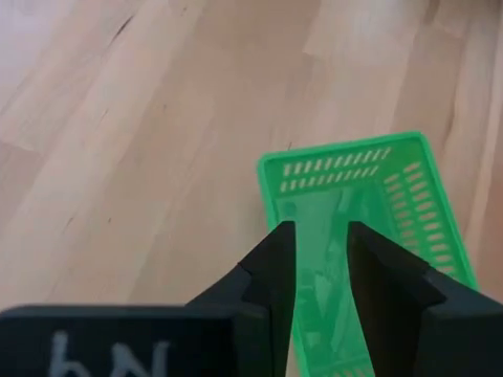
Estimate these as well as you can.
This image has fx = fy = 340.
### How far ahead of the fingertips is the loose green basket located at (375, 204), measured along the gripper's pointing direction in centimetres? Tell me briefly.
14.3 cm ahead.

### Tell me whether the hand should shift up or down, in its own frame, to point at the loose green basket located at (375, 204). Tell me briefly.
Move the gripper down.

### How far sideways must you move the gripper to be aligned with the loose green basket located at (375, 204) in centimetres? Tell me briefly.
That's 6.0 cm to the right.

